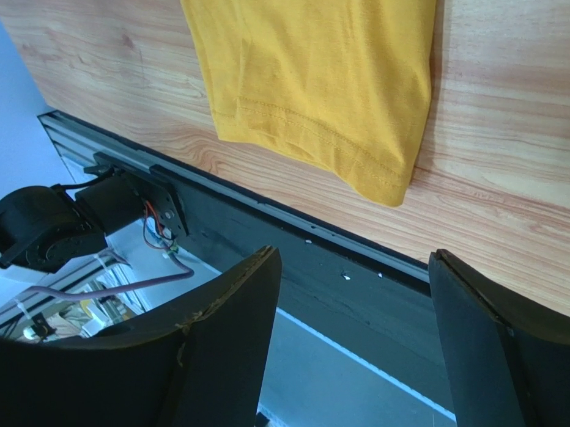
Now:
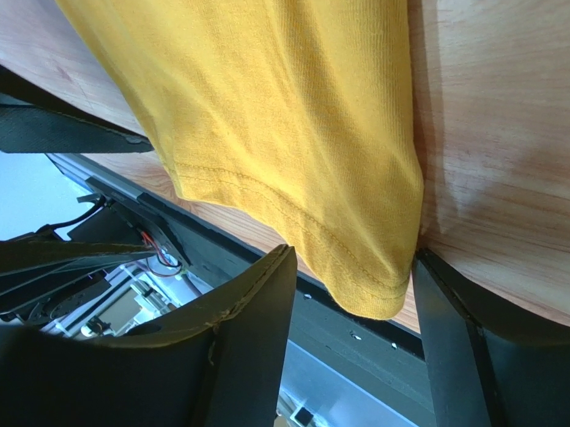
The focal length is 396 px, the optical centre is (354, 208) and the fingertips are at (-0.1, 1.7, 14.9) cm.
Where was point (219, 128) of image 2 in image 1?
[282, 71]
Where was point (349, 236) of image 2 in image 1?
[372, 144]
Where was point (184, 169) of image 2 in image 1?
[244, 102]
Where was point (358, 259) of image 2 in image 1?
[377, 158]
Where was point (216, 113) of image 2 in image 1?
[286, 57]
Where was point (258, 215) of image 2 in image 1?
[294, 143]
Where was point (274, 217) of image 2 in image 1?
[310, 141]
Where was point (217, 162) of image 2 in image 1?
[272, 99]
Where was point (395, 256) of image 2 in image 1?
[406, 149]
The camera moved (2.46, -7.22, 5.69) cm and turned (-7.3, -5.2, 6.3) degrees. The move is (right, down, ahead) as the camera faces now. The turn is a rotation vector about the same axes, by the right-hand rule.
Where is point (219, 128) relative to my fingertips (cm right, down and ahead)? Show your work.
Match in image 1: (282, 71)
Lens distortion: small
Without the rotation = (282, 71) rotated by (7.3, 5.2, -6.3) degrees = (298, 21)
Disparity in y = 21 - 128 = -107 px
Pixels from centre = 21 - 208 = -187 px
Depth = (focal length * move down - pixels from centre * move ahead) / disparity = (396 * (-7.22) - (-187) * 5.69) / (-107) = (-2859.12 - (-1064.03)) / (-107) = -1795.09 / (-107) = 16.8 cm
Right of the camera = (x - centre x) * depth / focal length = (219 - 354) * 16.8 / 396 = -5.7 cm
Down from the camera = (y - centre y) * depth / focal length = (128 - 208) * 16.8 / 396 = -3.4 cm
From the fingertips = (right, down, depth) - fingertips = (-5.7, -3.4, 16.8) - (-0.1, 1.7, 14.9) = (-5.6, -5.1, 1.9) cm
Between the fingers? no
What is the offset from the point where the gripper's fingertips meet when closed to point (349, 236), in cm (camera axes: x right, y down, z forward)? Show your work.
Match in image 1: (372, 144)
Lens distortion: small
Without the rotation = (372, 144) rotated by (7.3, 5.2, -6.3) degrees = (399, 87)
Disparity in y = 87 - 236 = -149 px
Pixels from centre = 87 - 208 = -121 px
Depth = (focal length * move down - pixels from centre * move ahead) / disparity = (396 * (-7.22) - (-121) * 5.69) / (-149) = (-2859.12 - (-688.49)) / (-149) = -2170.63 / (-149) = 14.6 cm
Right of the camera = (x - centre x) * depth / focal length = (349 - 354) * 14.6 / 396 = -0.2 cm
Down from the camera = (y - centre y) * depth / focal length = (236 - 208) * 14.6 / 396 = 1.0 cm
From the fingertips = (right, down, depth) - fingertips = (-0.2, 1.0, 14.6) - (-0.1, 1.7, 14.9) = (-0.1, -0.7, -0.3) cm
Between the fingers? yes
